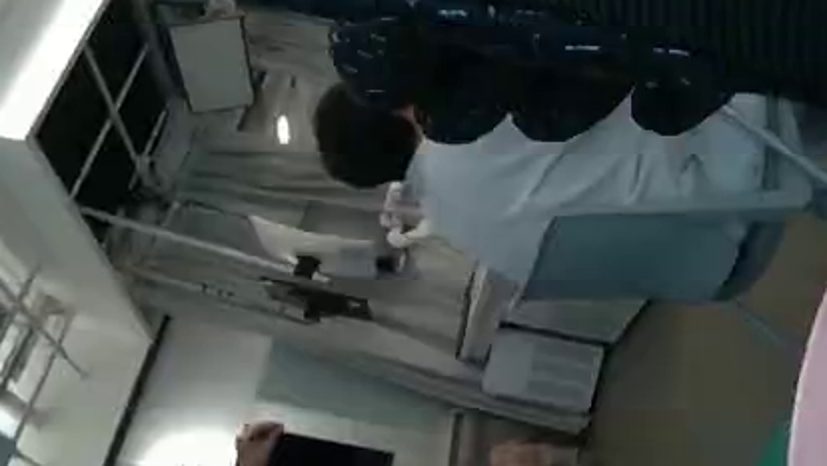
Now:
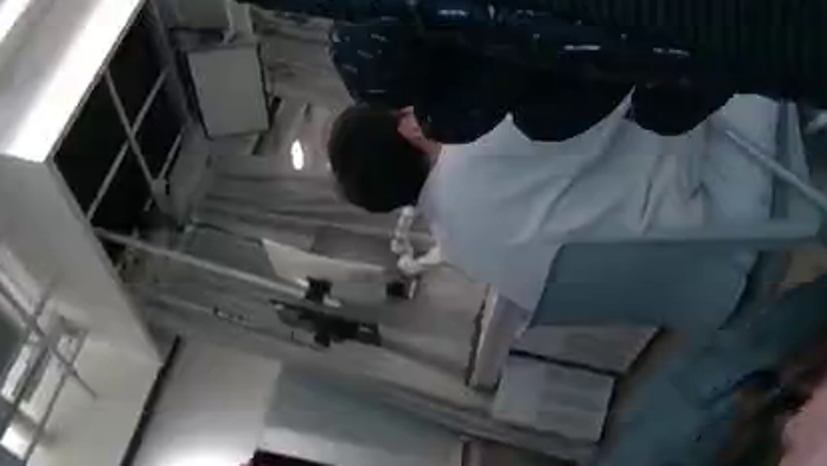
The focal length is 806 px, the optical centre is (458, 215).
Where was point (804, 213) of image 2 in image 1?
[796, 183]
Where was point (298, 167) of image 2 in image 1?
[284, 141]
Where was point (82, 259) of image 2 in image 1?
[68, 237]
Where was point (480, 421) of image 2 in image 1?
[470, 392]
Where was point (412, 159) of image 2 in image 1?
[401, 135]
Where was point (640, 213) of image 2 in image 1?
[630, 184]
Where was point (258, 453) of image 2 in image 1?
[250, 428]
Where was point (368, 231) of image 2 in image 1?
[356, 205]
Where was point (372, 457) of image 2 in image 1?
[364, 429]
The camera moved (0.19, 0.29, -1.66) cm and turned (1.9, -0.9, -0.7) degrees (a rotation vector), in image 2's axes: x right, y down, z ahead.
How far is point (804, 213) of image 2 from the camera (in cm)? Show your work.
Match in image 1: (796, 183)
Lens distortion: small
Corrected for the turn = (796, 183) rotated by (-1.9, 0.9, 0.7) degrees = (811, 214)
Parallax in x = 811 - 804 = 7 px, too small to triangulate
Depth ≈ 130.3 cm
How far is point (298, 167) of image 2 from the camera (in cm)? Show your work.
Match in image 1: (284, 141)
Lens distortion: small
Corrected for the turn = (284, 141) rotated by (-1.9, 0.9, 0.7) degrees = (298, 166)
Parallax in y = 166 - 167 = -1 px, too small to triangulate
Depth ≈ 497.6 cm
